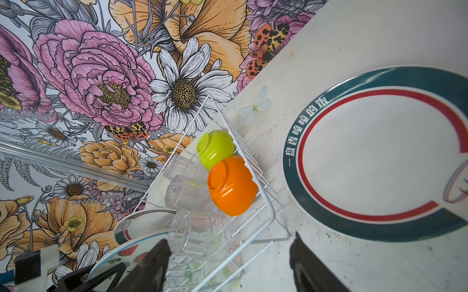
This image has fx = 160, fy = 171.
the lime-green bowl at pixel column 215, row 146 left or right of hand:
left
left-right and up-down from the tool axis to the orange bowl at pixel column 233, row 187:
right: 1 centimeter and down: 9 centimeters
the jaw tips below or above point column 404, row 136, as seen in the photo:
below
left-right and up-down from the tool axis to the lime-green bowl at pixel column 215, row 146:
left: 3 centimeters and down: 7 centimeters
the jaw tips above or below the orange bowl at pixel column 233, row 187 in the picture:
below
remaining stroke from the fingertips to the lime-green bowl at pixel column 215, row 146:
28 centimeters
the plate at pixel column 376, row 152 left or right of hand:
right
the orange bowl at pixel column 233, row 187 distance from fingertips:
19 centimeters
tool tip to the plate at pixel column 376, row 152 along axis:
11 centimeters
